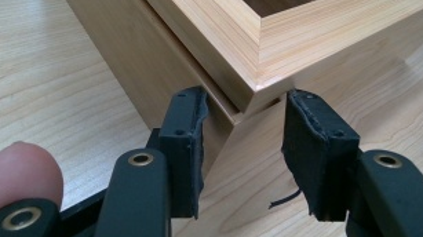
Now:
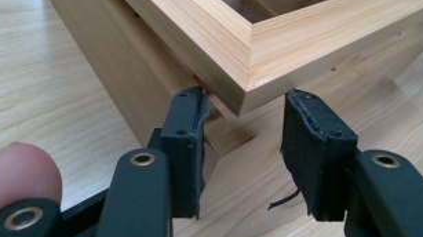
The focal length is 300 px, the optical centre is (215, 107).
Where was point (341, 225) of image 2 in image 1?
hidden
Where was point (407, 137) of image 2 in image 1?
[418, 117]
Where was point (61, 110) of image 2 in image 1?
[57, 82]
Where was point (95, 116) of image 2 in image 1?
[94, 88]
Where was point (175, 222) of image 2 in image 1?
hidden
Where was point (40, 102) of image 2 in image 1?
[35, 73]
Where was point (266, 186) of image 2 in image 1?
[274, 165]
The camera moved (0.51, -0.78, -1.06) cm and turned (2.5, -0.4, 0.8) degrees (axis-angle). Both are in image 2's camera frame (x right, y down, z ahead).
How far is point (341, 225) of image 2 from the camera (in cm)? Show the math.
In image 1: hidden, so can't triangulate
Depth by eye ≈ 18.2 cm
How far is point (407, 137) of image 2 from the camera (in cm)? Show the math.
In image 1: (418, 117)
Lens distortion: small
Corrected for the turn = (418, 117) rotated by (-2.5, 0.4, -0.8) degrees = (422, 127)
Parallax in x = 422 - 407 = 15 px
Pixels from centre = 422 - 215 = 207 px
Depth = (focal length · move right - pixels from centre · move ahead) / parallax = (300 · 0.51 - 207 · (-1.06)) / 15 = (153 - (-219.42)) / 15 = 372.42 / 15 = 24.8 cm
